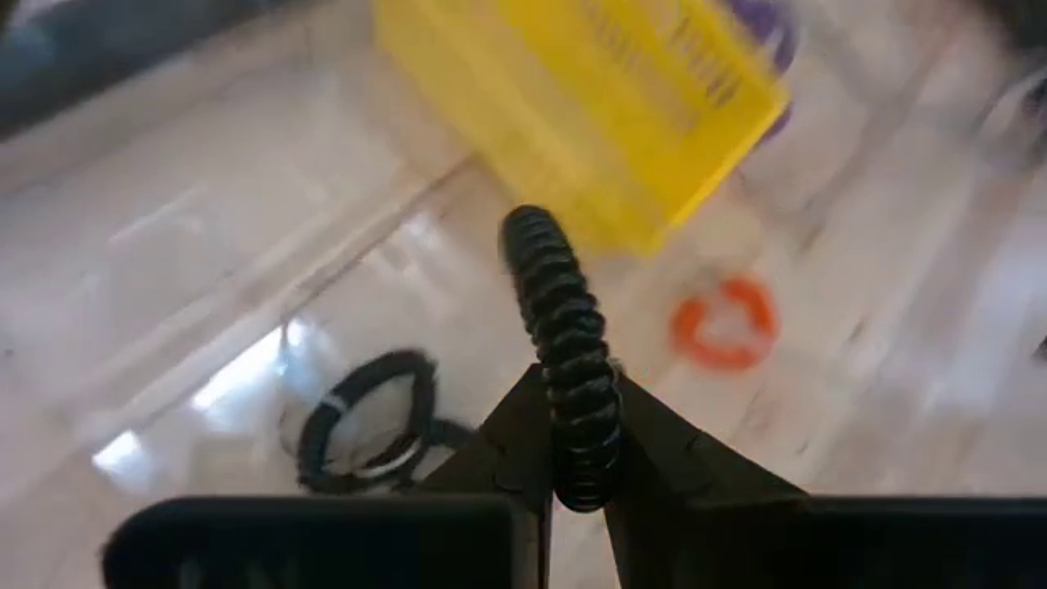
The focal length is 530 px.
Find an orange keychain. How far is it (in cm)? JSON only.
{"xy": [728, 357], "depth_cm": 25.6}
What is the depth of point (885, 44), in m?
0.364
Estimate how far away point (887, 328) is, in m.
0.306
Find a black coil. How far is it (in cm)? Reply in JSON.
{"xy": [558, 303], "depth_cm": 8.1}
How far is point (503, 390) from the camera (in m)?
0.215
